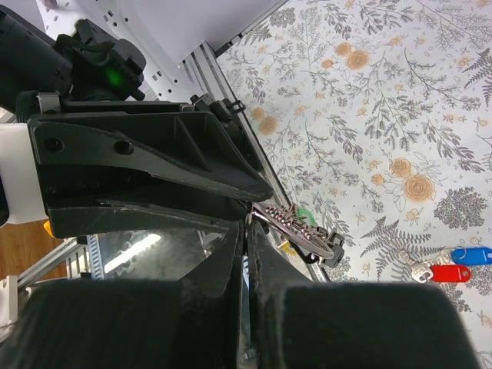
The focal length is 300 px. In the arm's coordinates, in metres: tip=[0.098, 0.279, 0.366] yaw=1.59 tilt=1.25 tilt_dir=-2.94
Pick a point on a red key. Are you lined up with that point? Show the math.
Red key: pixel (444, 273)
Spot straight below the gripper: (362, 269)
Error right in the picture ≈ 0.105 m
Error up in the picture ≈ -0.009 m
Picture right, in the arm's axes = (cos(yaw), sin(yaw)) = (cos(1.59), sin(1.59)) = (-0.019, 1.000)
Picture up, in the arm's axes = (-sin(yaw), cos(yaw)) = (-1.000, -0.019)
Move = error right · picture right + error up · picture up = 0.105 · (-0.019, 1.000) + (-0.009) · (-1.000, -0.019) = (0.007, 0.105) m
New position = tip + move = (0.098, 0.279) + (0.007, 0.105) = (0.105, 0.384) m
Length of the move = √(0.007² + 0.105²) = 0.105 m
Lined up (within 0.02 m)? 0.105 ≥ 0.02, so no
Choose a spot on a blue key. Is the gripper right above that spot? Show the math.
Blue key: pixel (473, 255)
Spot straight below the gripper: (362, 269)
Error right in the picture ≈ 0.140 m
Error up in the picture ≈ 0.012 m
Picture right, in the arm's axes = (cos(yaw), sin(yaw)) = (cos(1.59), sin(1.59)) = (-0.019, 1.000)
Picture up, in the arm's axes = (-sin(yaw), cos(yaw)) = (-1.000, -0.019)
Move = error right · picture right + error up · picture up = 0.140 · (-0.019, 1.000) + 0.012 · (-1.000, -0.019) = (-0.015, 0.140) m
New position = tip + move = (0.098, 0.279) + (-0.015, 0.140) = (0.083, 0.419) m
Length of the move = √((-0.015)² + 0.140²) = 0.141 m
Lined up (within 0.02 m)? 0.141 ≥ 0.02, so no
